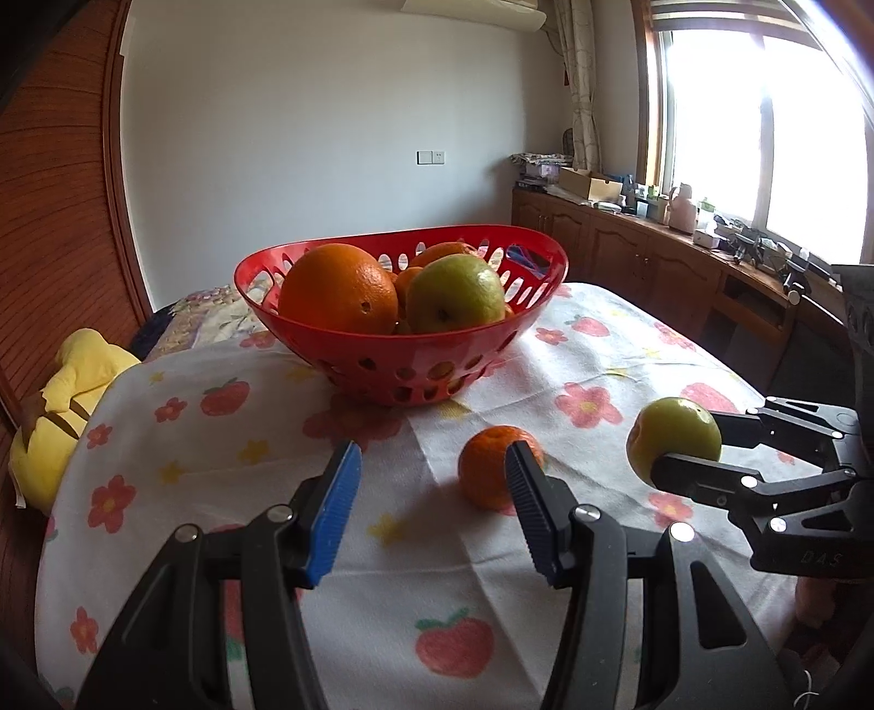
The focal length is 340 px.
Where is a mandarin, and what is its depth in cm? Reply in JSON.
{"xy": [494, 465], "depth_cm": 15.7}
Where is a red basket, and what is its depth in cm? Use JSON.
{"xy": [403, 349], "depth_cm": 15.8}
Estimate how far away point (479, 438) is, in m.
0.173
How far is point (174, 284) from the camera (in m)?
1.659
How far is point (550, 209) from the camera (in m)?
1.769
